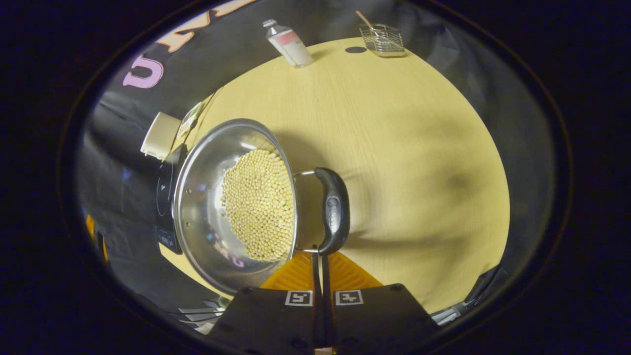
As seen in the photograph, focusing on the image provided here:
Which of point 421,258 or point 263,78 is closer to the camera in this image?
point 421,258

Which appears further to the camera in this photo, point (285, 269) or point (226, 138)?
point (226, 138)

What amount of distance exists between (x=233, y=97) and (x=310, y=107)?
0.32 m

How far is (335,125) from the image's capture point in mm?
224

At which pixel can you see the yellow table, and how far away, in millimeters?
(404, 148), 180 millimeters

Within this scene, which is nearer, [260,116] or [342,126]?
[342,126]

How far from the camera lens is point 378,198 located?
179 millimetres

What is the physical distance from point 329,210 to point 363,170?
0.10 metres

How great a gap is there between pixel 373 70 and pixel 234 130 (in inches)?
11.43

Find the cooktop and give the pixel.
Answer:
[165,197]

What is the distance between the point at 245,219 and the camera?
0.751 ft

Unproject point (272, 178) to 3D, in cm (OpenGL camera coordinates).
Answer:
(-6.2, 0.4, -22.0)

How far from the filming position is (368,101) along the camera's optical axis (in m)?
0.21

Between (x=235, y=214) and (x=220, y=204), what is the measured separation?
4.9 cm

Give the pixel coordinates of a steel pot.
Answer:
[207,197]

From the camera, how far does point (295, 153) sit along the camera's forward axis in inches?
9.28

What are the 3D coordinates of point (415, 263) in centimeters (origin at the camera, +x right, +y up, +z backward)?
(12.1, -11.3, -14.0)

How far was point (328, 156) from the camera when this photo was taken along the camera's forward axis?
0.22 metres

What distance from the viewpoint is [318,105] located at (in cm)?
24.6

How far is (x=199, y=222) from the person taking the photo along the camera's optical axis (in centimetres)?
24.0
